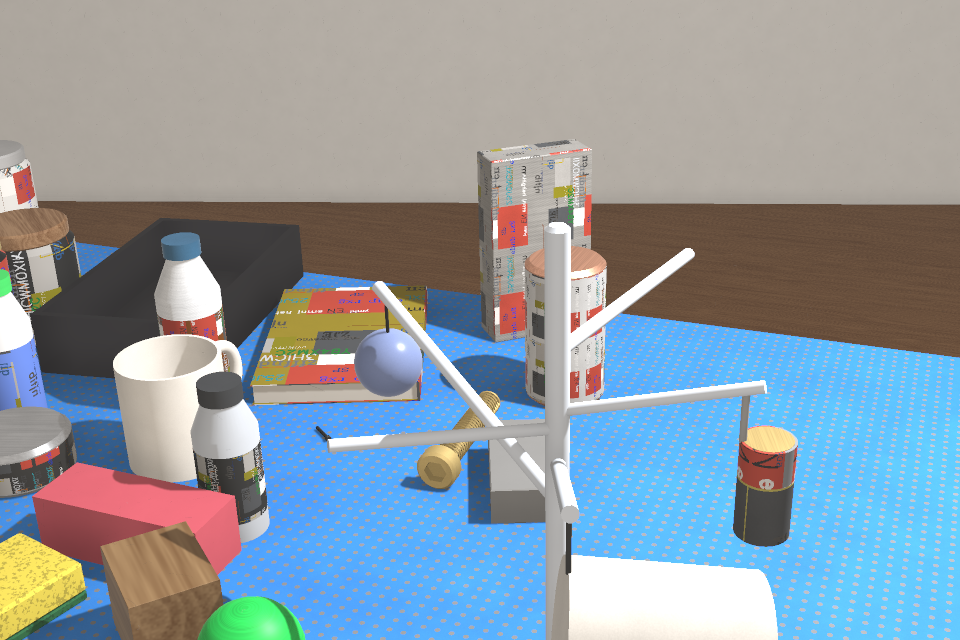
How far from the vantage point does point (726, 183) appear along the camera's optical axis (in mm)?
3751

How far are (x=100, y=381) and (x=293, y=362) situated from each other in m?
0.175

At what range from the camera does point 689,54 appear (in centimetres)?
359.8

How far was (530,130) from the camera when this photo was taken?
3.735m

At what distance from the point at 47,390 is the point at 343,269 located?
231.4 centimetres

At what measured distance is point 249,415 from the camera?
2.671 feet

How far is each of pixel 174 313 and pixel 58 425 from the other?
4.82 inches

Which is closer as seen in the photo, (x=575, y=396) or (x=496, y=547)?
(x=496, y=547)

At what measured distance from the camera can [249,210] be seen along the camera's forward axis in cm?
383.5

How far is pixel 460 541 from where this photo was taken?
0.828 m

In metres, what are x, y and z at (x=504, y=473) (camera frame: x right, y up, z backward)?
(0.017, -0.109, -0.854)

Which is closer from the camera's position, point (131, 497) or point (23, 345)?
point (131, 497)

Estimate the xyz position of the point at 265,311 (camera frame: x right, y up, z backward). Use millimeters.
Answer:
(-209, 8, -1180)

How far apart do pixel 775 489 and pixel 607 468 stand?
1.209 feet

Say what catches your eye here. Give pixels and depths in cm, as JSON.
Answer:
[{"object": "book", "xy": [328, 345], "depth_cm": 107.5}, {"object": "box", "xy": [521, 217], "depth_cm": 107.4}]

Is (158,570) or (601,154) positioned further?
(601,154)

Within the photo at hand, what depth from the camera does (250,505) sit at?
826mm

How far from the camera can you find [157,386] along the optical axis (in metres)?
0.874
